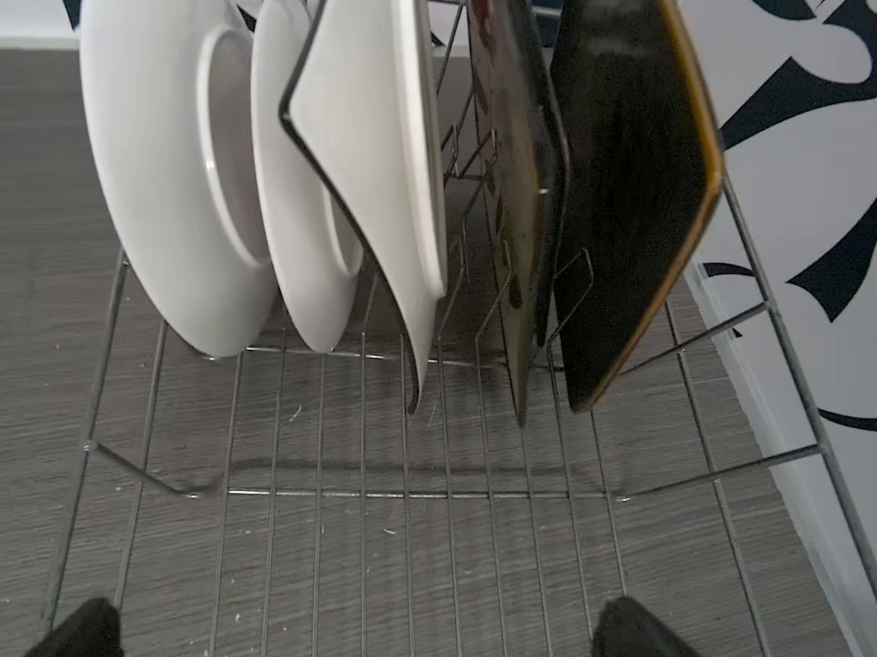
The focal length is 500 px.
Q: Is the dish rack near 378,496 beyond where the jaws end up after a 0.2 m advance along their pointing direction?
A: No.
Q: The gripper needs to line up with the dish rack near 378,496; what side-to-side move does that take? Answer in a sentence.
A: The sideways correction needed to align the end effector with the dish rack near 378,496 is 0.011 m to the right.
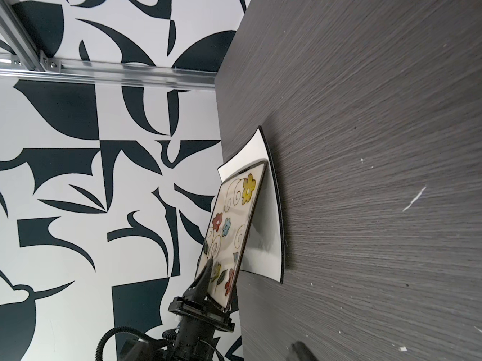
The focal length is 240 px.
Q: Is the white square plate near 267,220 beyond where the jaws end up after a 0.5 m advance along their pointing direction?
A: No.
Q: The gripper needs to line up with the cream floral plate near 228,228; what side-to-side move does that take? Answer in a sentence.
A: The sideways correction needed to align the end effector with the cream floral plate near 228,228 is 0.016 m to the right.
